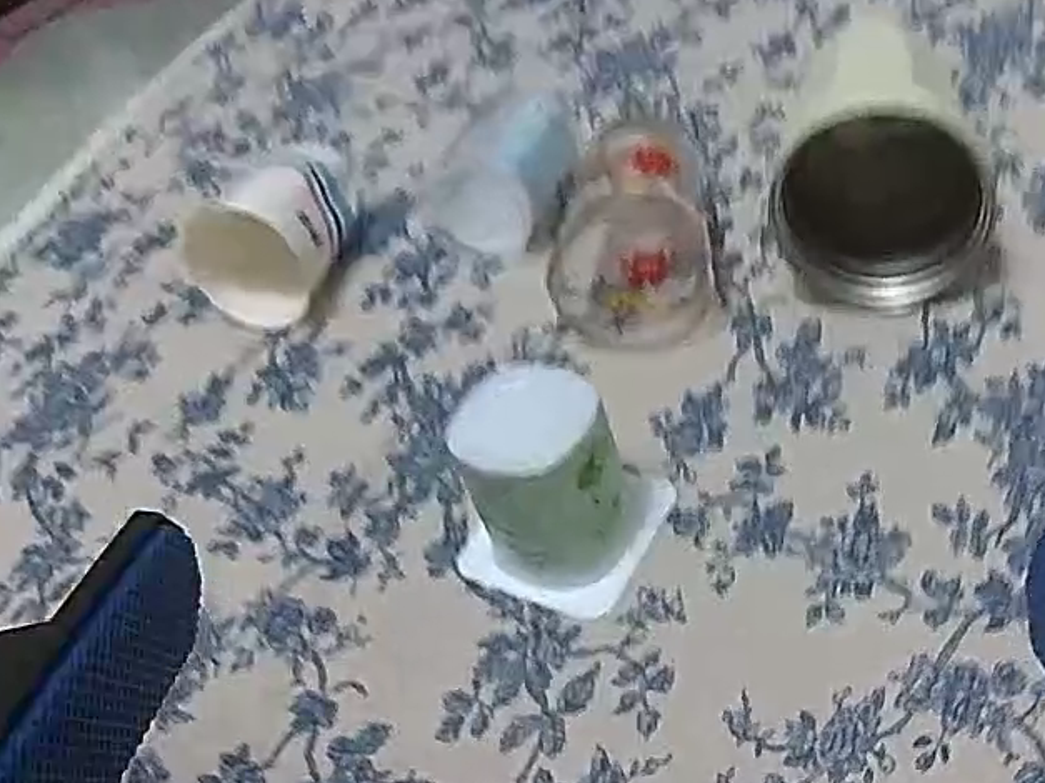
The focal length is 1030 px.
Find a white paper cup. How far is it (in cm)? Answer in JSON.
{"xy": [270, 240], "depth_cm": 46.6}
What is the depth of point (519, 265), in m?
0.493
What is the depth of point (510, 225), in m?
0.499
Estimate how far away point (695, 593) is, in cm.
32.2
